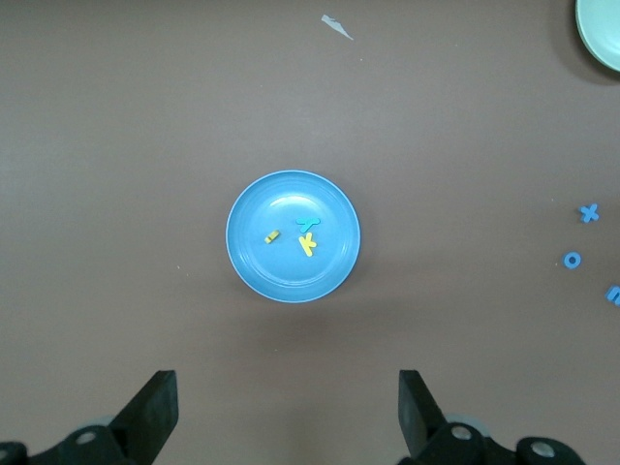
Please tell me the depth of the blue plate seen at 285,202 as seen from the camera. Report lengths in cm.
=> 56.3 centimetres
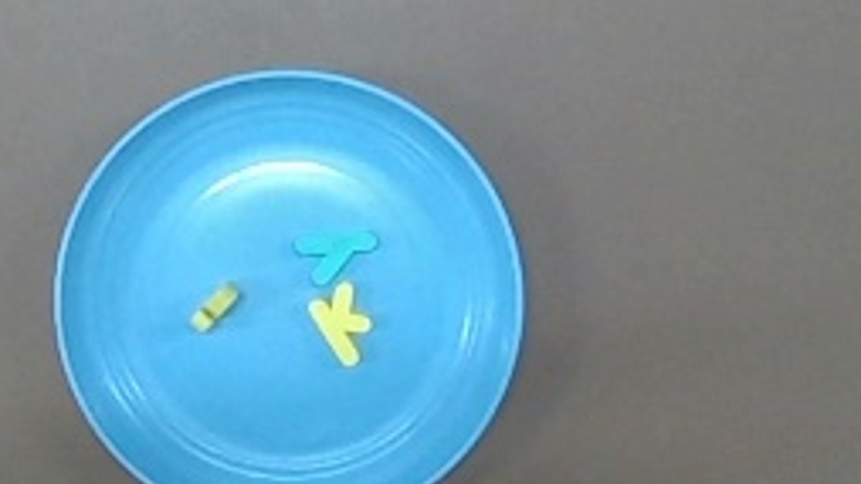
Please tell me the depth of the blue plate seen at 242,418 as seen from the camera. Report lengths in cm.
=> 57.5 centimetres
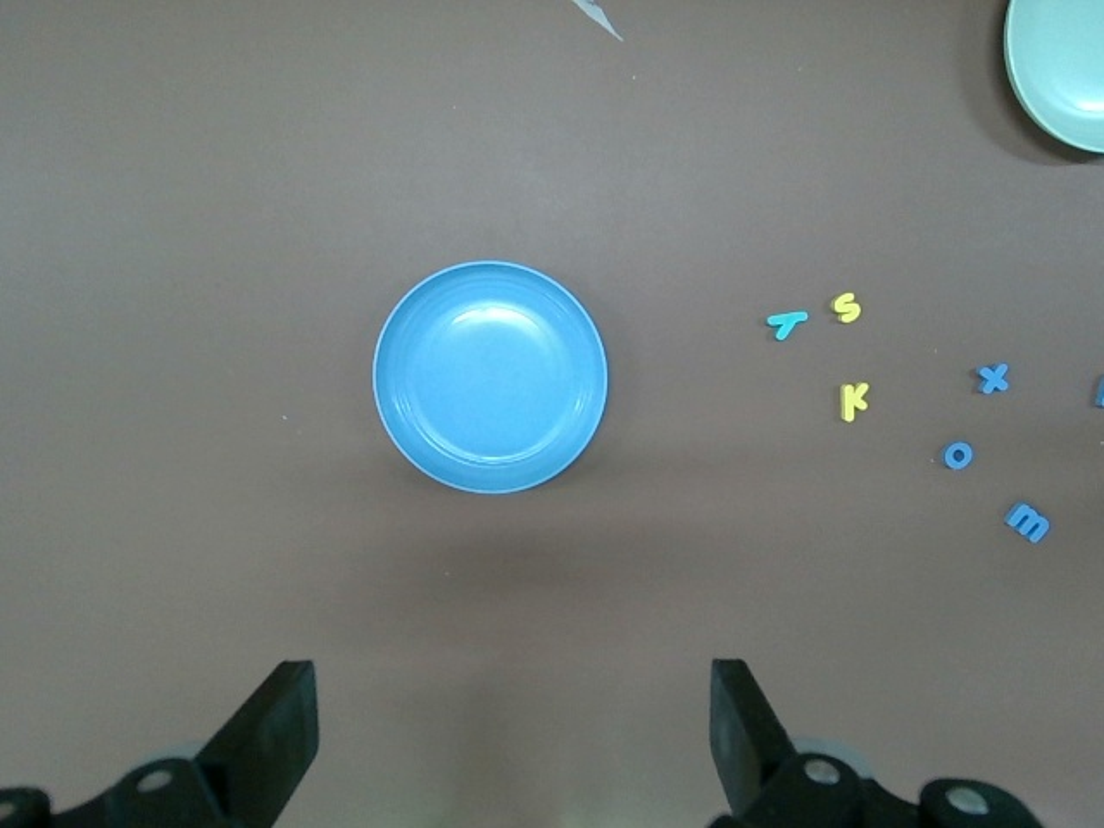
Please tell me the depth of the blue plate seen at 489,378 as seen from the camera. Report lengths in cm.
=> 58.0 centimetres
